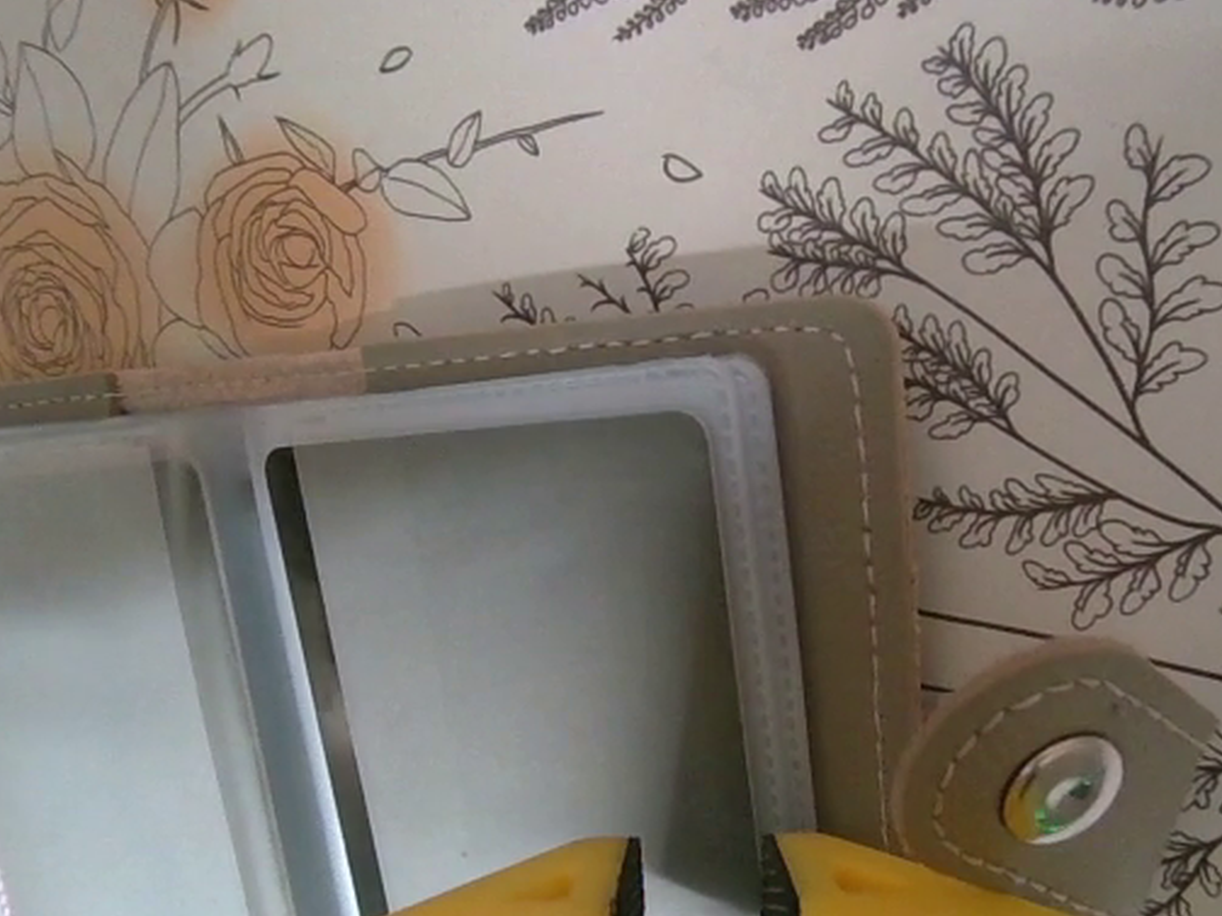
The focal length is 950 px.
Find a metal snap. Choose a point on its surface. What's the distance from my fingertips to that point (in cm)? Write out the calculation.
Where the fingertips would meet: pixel (704, 878), depth ≈ 9.3 cm
Metal snap: pixel (1065, 786), depth ≈ 8.9 cm
Ahead = object depth − fingertip depth = 8.9 − 9.3 = -0.4 cm
Right of the fingertips ≈ 3.4 cm
Down from the fingertips ≈ -1.0 cm
Total distance = √(ahead² + right² + down²) = √((-0.4)² + 3.4² + (-1.0)²) = 3.6 cm
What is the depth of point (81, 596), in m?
0.119
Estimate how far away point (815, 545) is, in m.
0.092
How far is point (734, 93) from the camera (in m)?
0.091
